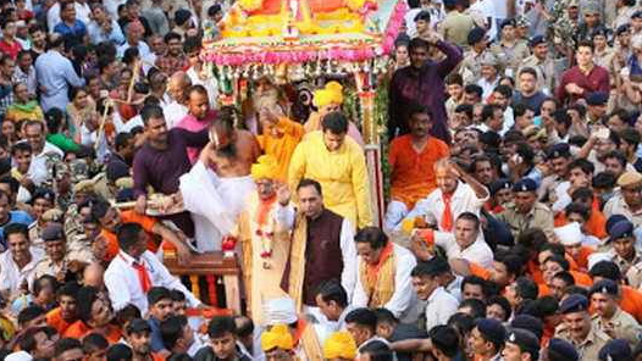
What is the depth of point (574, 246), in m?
10.484
